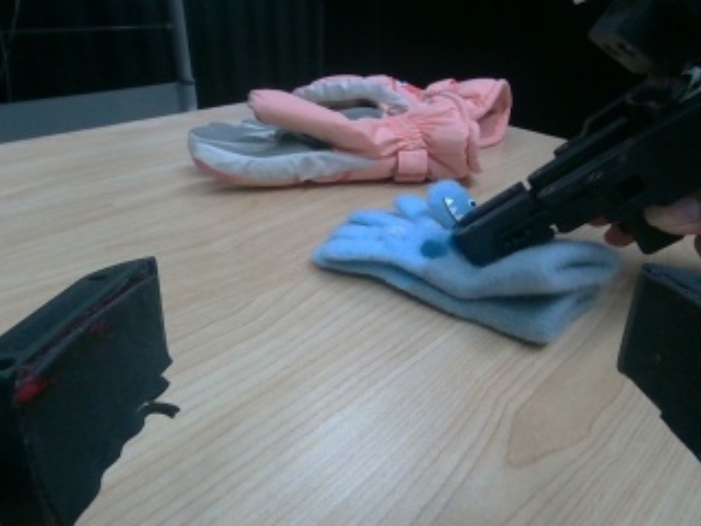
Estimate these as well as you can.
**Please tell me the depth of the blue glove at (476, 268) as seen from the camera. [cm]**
21.7 cm.

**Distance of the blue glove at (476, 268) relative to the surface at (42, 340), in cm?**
18.3 cm.

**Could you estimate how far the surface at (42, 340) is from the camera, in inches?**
2.5 in.

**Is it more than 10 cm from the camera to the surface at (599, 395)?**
Yes.

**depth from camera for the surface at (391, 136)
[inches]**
13.0 in.

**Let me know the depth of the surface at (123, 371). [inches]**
3.0 in.

